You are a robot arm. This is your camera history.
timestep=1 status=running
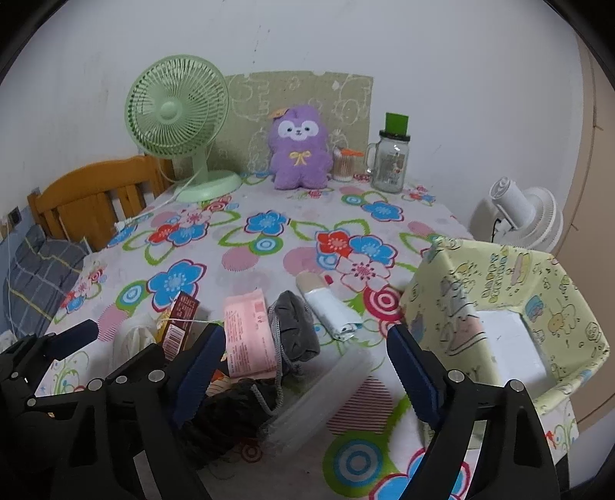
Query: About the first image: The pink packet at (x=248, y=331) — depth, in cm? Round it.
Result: 18 centimetres.
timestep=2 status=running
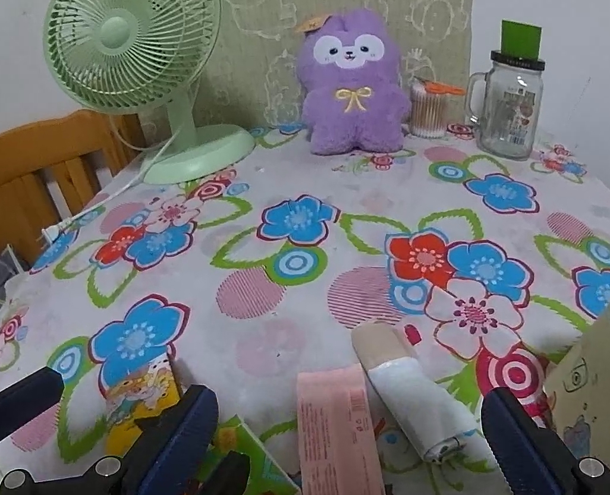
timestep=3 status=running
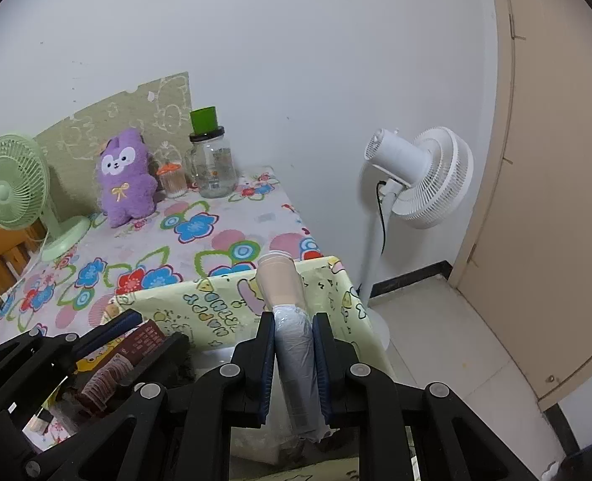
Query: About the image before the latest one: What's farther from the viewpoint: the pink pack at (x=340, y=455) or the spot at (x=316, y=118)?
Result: The spot at (x=316, y=118).
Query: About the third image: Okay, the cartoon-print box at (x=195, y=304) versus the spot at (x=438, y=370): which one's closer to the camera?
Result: The cartoon-print box at (x=195, y=304).
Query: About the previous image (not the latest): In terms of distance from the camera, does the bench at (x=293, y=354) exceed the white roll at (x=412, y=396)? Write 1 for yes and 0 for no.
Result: 1
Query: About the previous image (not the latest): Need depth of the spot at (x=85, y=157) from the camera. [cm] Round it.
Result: 62 centimetres.
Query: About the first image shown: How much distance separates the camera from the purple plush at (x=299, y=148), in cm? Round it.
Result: 47 centimetres.
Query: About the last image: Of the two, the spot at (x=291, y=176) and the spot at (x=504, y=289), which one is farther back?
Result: The spot at (x=504, y=289).
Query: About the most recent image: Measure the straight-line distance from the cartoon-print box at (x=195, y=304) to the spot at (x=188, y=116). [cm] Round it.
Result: 52 centimetres.
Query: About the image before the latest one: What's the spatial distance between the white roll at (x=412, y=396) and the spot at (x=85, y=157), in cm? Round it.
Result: 72 centimetres.
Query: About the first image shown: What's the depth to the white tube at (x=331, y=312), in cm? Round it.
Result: 22 centimetres.
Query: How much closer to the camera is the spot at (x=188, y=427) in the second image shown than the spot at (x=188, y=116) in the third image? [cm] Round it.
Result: 43 centimetres.
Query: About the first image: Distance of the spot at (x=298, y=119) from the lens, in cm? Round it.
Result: 48 centimetres.
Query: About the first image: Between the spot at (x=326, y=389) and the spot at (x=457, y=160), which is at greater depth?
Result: The spot at (x=457, y=160).
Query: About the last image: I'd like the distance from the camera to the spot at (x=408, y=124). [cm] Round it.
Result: 69 centimetres.
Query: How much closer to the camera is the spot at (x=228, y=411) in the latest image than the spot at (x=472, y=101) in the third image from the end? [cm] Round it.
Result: 38 centimetres.
